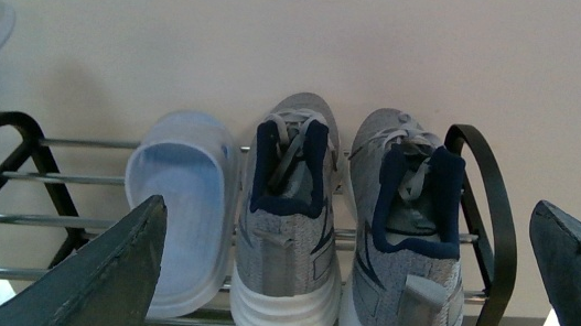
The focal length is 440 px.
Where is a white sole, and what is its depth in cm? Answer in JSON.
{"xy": [297, 319], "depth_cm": 28.5}
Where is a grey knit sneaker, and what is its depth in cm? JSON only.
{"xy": [284, 295], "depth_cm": 28.3}
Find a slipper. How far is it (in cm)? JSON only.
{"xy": [198, 145], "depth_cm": 36.8}
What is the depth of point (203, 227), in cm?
35.3
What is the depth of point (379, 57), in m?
0.464
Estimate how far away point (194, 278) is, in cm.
32.6
